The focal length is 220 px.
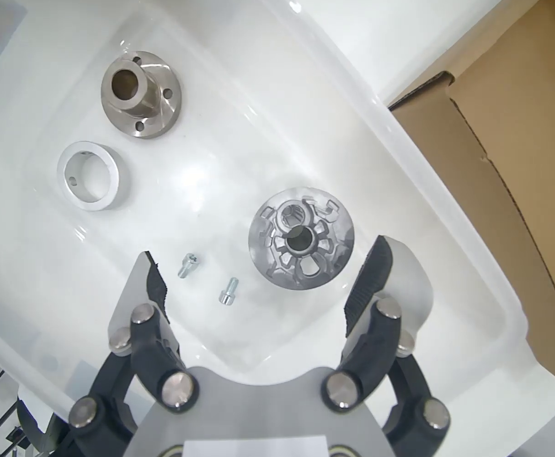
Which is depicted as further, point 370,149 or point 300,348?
point 300,348

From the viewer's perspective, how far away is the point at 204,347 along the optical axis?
21.3 cm

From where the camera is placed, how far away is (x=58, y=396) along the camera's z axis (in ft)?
0.708

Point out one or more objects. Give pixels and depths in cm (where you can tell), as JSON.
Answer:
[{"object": "clear plastic bin", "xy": [440, 207]}, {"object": "aluminium collar", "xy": [93, 175], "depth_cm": 17.2}, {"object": "grey cast disc", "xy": [302, 244]}, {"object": "flanged hub", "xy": [139, 94], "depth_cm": 13.4}]

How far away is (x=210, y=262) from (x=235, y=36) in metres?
0.181

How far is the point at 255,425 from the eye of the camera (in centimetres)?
5.0

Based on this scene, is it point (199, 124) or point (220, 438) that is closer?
point (220, 438)

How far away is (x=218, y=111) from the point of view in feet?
0.536

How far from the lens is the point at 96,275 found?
0.635 ft

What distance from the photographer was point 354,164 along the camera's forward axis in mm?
178

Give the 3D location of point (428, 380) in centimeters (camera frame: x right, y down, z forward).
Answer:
(16.0, 16.1, 22.5)

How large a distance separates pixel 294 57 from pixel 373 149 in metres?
0.094

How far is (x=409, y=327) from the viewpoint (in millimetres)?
81

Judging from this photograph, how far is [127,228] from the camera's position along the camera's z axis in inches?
7.25

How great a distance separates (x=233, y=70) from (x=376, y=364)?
0.195 m

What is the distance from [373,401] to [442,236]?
190mm

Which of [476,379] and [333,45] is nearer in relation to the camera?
[333,45]

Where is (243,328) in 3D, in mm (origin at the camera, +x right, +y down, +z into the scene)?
(-33, 97, 209)
